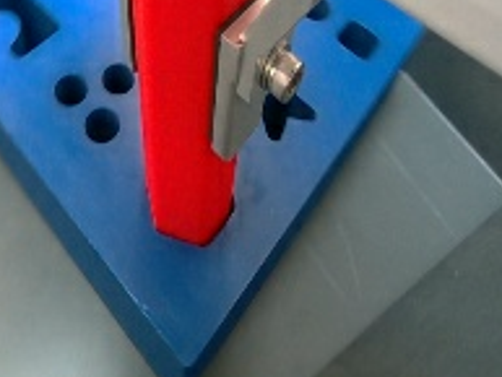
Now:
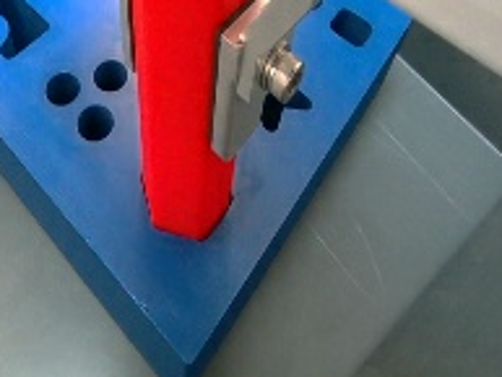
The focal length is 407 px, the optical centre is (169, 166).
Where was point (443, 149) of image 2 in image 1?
[435, 164]
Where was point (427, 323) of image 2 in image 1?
[398, 328]
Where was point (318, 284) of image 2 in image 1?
[296, 280]
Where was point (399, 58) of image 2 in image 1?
[403, 74]
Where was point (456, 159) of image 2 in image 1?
[447, 175]
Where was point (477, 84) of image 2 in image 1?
[474, 103]
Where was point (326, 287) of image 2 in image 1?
[303, 283]
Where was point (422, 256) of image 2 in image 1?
[403, 265]
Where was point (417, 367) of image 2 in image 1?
[381, 368]
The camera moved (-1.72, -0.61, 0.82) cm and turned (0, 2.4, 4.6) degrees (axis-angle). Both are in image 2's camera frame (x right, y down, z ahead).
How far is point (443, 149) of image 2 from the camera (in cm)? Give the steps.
In image 1: (435, 164)
Lens distortion: small
Without the rotation = (435, 164) rotated by (0, -2.4, -4.6) degrees = (410, 144)
Shift in x = 410 - 443 = -33 px
Pixels from centre = 410 - 169 = 241 px
Depth = (focal length · move right - pixels from centre · move ahead) / shift = (407 · (-1.72) - 241 · 0.82) / (-33) = (-700.04 - 197.62) / (-33) = -897.66 / (-33) = 27.2 cm
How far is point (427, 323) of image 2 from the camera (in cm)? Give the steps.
In image 1: (398, 328)
Lens distortion: small, but non-square pixels can throw off triangulation
Depth ≈ 20.1 cm
